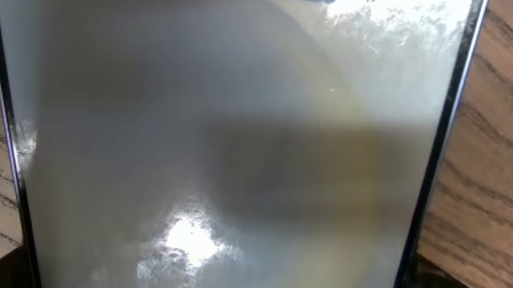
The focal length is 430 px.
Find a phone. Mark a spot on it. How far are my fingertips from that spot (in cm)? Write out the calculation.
Where the fingertips would meet: pixel (219, 272), depth ≈ 9.5 cm
Phone: pixel (236, 18), depth ≈ 6.8 cm
Ahead = object depth - fingertip depth = 6.8 - 9.5 = -2.7 cm
Right of the fingertips ≈ 0.3 cm
Down from the fingertips ≈ -5.0 cm
Straight-line distance = √(ahead² + right² + down²) = √((-2.7)² + 0.3² + (-5.0)²) = 5.7 cm
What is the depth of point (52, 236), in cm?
8.4
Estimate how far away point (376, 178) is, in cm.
7.8
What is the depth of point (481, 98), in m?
0.08
